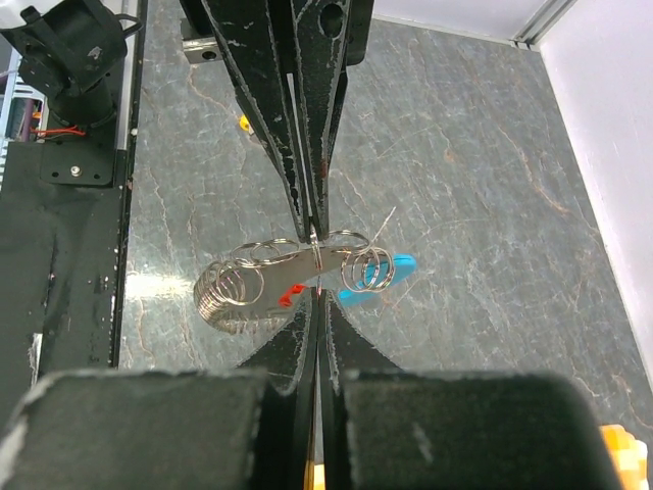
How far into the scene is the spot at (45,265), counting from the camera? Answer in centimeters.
39.8 centimetres
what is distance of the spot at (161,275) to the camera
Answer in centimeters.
43.0 centimetres
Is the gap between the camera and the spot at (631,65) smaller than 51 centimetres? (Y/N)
N
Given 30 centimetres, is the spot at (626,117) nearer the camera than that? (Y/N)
N
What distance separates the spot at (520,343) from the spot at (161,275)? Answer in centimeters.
46.2 centimetres
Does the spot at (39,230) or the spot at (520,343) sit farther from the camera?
The spot at (520,343)
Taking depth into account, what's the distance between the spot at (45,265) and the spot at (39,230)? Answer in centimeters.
4.0 centimetres
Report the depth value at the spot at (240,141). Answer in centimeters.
51.3 centimetres
